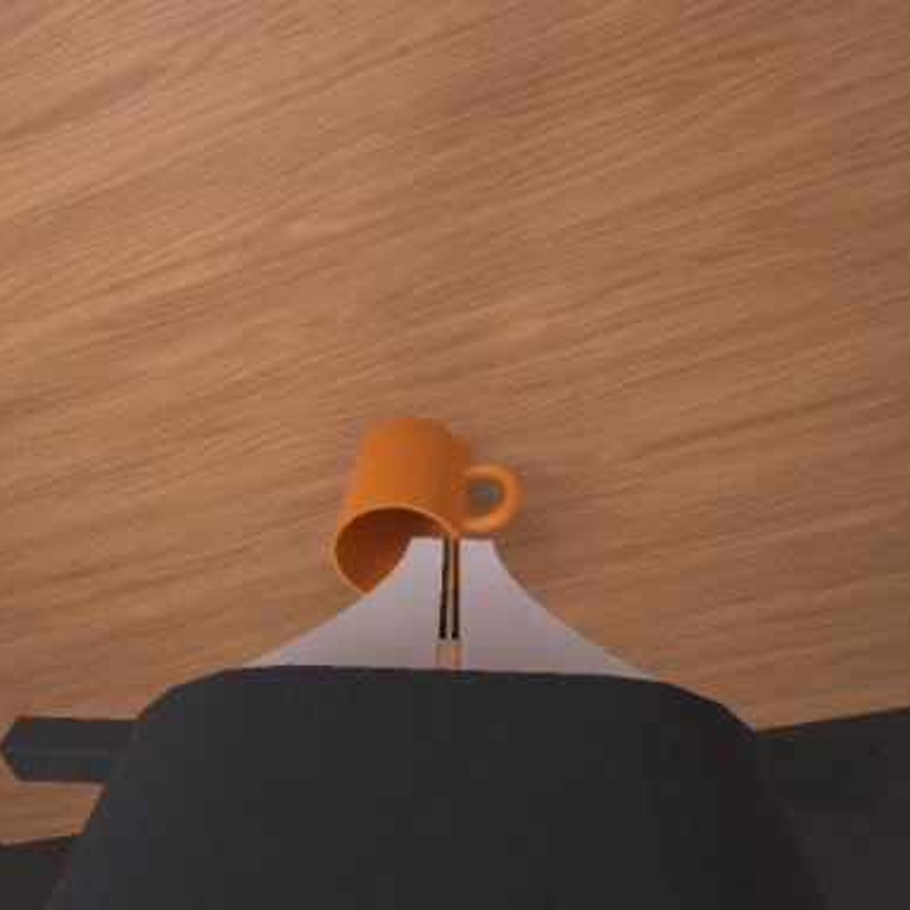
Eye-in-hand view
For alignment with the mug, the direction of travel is left.
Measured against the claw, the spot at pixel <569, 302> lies right.
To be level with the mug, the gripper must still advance 20 cm.
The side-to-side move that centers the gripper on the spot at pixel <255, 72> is 11 cm to the left.
